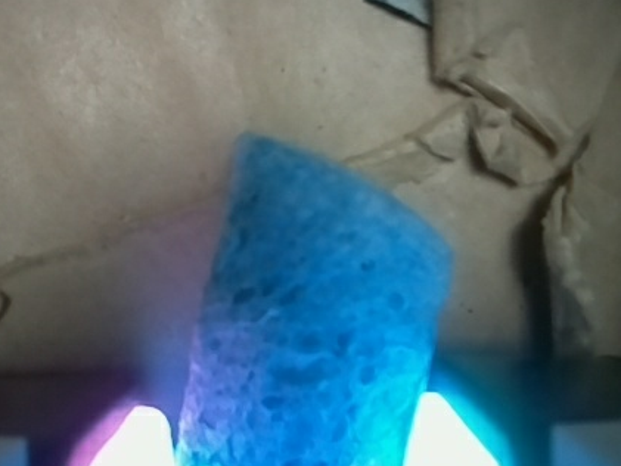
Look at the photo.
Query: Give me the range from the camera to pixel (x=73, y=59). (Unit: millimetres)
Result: Approximately 75 mm
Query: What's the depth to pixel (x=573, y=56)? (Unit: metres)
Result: Approximately 0.08 m
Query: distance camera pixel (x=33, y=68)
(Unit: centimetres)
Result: Approximately 7 cm
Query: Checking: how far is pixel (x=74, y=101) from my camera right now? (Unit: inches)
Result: Approximately 3 in
